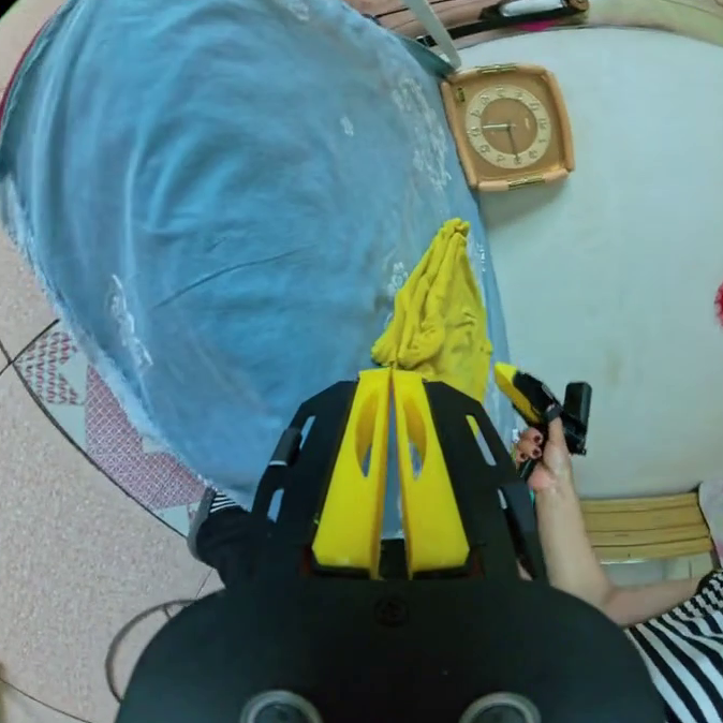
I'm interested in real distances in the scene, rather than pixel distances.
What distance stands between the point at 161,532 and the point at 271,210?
1097 mm

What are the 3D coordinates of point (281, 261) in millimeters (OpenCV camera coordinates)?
(-74, -92, 266)

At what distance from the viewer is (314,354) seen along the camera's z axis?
0.299 m

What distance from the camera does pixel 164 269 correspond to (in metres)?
0.222

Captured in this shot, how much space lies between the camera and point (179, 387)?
337 mm

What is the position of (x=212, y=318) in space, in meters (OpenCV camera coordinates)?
(-0.131, -0.039, 0.247)

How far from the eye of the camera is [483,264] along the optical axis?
124.7 centimetres

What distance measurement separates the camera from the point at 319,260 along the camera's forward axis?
0.306m

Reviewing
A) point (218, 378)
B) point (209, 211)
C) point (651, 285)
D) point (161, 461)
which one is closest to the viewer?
point (209, 211)

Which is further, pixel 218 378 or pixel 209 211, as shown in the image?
pixel 218 378

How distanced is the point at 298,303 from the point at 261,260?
0.176 feet

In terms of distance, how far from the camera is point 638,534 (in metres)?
1.746

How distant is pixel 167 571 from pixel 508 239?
215.3cm

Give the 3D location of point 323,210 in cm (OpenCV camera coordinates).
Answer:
(-4.5, -16.8, 31.5)

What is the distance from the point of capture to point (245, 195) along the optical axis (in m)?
0.232

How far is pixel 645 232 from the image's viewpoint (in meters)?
1.034

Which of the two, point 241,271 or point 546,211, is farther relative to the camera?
point 546,211

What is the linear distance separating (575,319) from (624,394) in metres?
0.764

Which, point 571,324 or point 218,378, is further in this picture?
point 571,324

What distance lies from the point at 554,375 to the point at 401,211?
5.965 ft

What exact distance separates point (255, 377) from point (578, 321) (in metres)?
1.878

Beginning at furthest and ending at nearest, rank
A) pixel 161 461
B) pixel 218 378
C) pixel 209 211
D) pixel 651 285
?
pixel 651 285 → pixel 161 461 → pixel 218 378 → pixel 209 211

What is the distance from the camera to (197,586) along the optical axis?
0.867 meters
